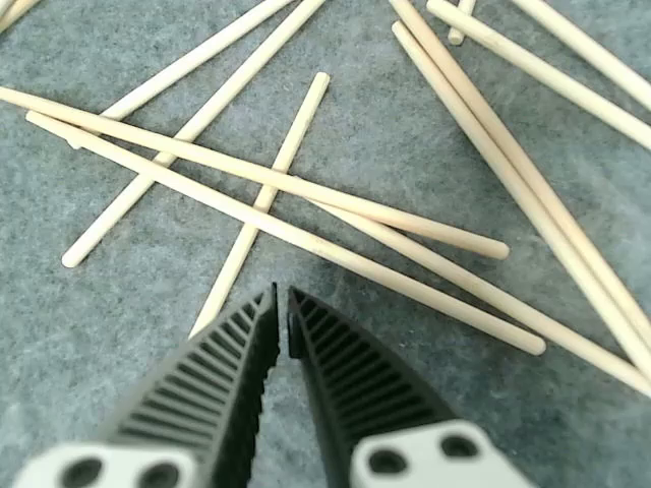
What's the camera depth reading for point (474, 358)?
(1) 0.139 metres
(2) 0.260 metres
(3) 0.075 metres
1

How far is point (208, 180) from me, looking through this camera?
(1) 0.301 metres
(2) 0.158 metres
2

I need the actual distance from point (332, 112) to point (208, 180), not the on-screen one.
(1) 0.049 metres
(2) 0.130 metres
(3) 0.030 metres
(4) 0.080 metres
1

Tell me the distance from the viewpoint to point (332, 112).
(1) 0.103 metres
(2) 0.159 metres
2

depth of point (112, 259)
(1) 0.297 metres
(2) 0.082 metres
(3) 0.566 metres
(4) 0.156 metres
4

In this picture, how far from the camera is point (450, 94)?
(1) 0.087 metres
(2) 0.049 metres
(3) 0.154 metres
3

In this photo, does point (543, 92) lie less than 0.29 metres from the point the shot was taken from?
(1) No
(2) Yes
2

If I'm looking through this camera, how far away is point (478, 242)?
(1) 0.259 metres
(2) 0.140 metres
2

